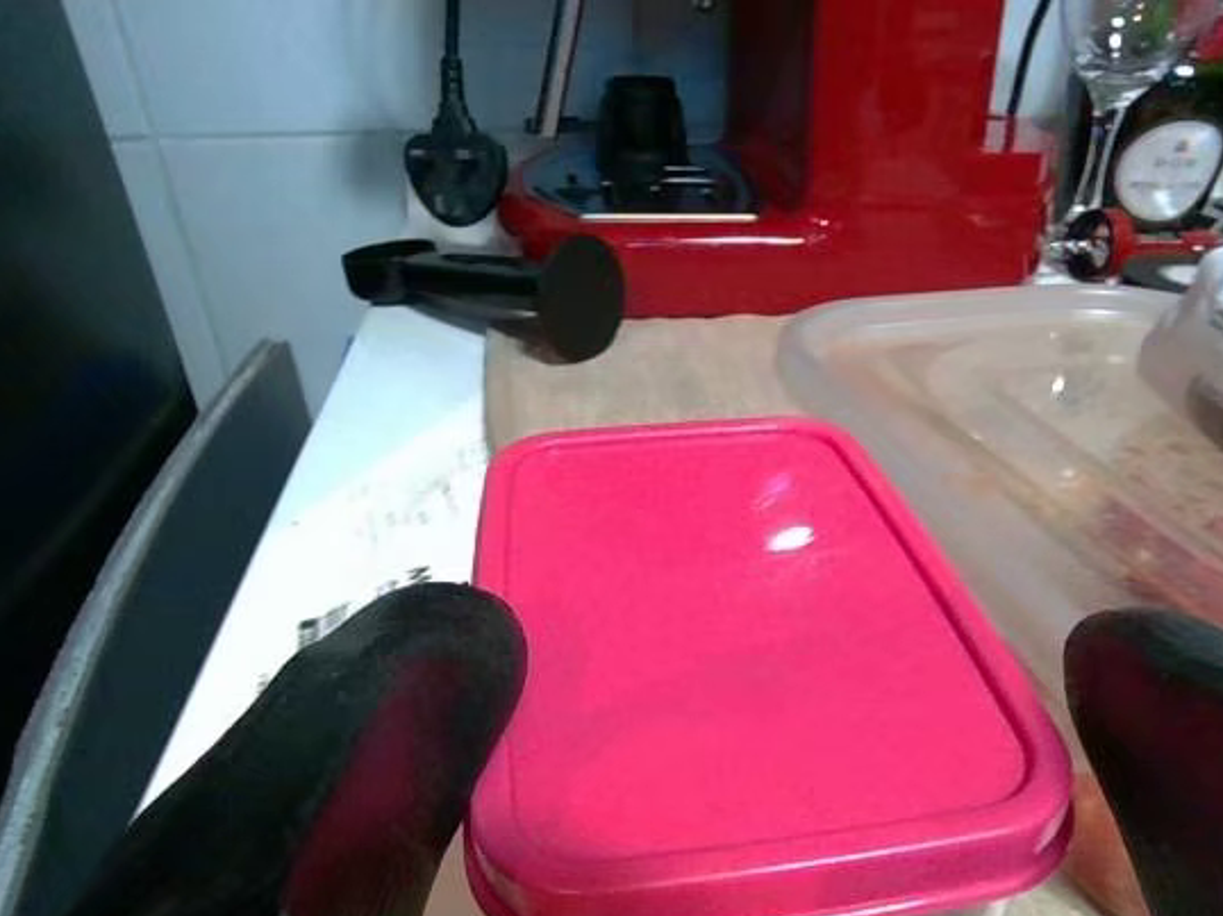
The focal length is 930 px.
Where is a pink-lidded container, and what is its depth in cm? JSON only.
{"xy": [774, 789], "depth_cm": 9.4}
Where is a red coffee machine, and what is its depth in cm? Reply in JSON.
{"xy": [864, 176], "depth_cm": 39.3}
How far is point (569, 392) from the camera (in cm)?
34.2
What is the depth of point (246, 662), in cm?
22.2
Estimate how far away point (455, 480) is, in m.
0.29
